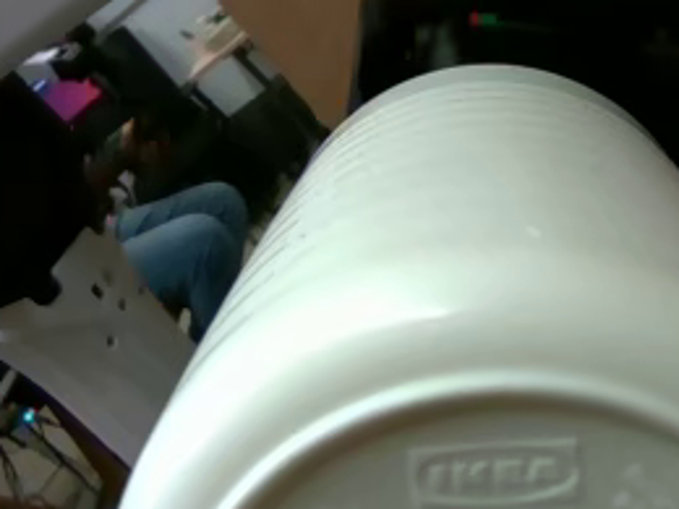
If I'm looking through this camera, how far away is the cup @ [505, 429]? 70 millimeters
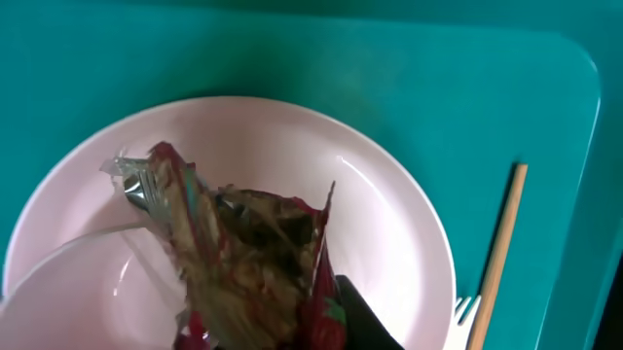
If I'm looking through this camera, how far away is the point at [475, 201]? 151 millimeters
